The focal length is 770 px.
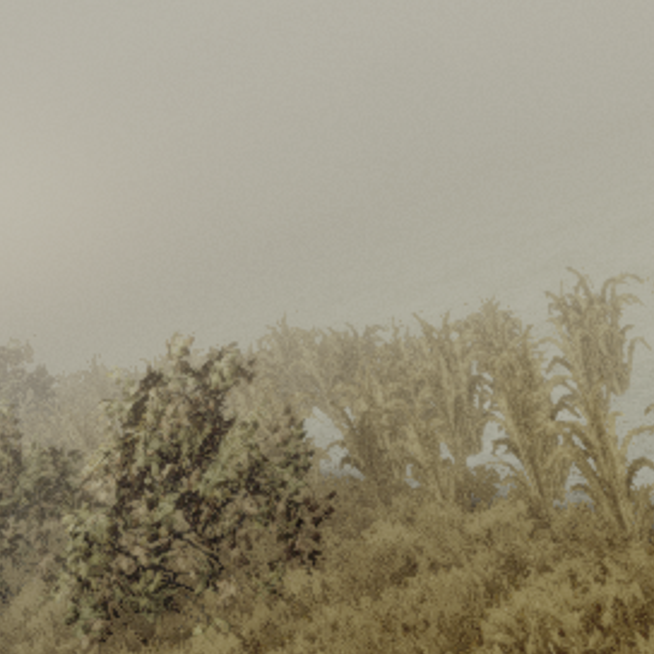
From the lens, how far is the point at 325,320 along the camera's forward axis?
27.0 meters

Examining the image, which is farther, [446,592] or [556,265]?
[556,265]

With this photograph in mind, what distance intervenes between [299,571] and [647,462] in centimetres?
317

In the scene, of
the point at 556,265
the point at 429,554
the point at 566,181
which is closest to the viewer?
the point at 429,554

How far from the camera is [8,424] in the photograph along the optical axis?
9.60 meters

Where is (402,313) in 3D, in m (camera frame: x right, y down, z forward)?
(2.20, -0.35, 23.21)

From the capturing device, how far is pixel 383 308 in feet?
82.8

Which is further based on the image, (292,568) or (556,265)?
(556,265)

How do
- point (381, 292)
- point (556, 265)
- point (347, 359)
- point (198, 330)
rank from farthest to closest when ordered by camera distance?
1. point (198, 330)
2. point (381, 292)
3. point (556, 265)
4. point (347, 359)

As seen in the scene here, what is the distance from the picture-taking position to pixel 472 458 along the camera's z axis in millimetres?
10381

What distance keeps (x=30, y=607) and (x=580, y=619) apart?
6538 millimetres

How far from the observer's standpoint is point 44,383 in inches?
765

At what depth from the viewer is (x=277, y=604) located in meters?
7.17

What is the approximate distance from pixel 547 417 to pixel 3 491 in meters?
6.70

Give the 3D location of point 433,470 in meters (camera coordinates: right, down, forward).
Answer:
(1.15, 1.59, 8.50)

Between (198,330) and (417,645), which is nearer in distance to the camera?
(417,645)

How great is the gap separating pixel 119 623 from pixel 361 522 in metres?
2.95

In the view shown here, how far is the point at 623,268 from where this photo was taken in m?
18.9
